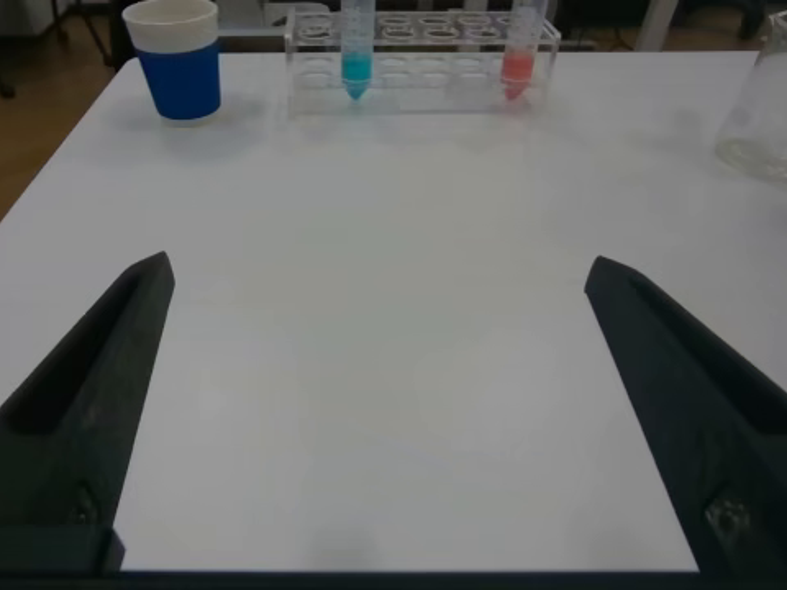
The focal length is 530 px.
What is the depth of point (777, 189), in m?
0.407
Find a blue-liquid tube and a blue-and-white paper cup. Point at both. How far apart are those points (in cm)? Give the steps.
Blue-liquid tube: pixel (356, 79), depth ≈ 47.5 cm
Blue-and-white paper cup: pixel (171, 25), depth ≈ 41.1 cm
Difference across the image ≈ 14.8 cm
Depth difference = 47.5 − 41.1 = 6.4 cm
Straight-line distance = √(difference across the image² + depth difference²) = √(14.8² + 6.4²) = 16.1 cm
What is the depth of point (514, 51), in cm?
46.6
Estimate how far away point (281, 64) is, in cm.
58.3
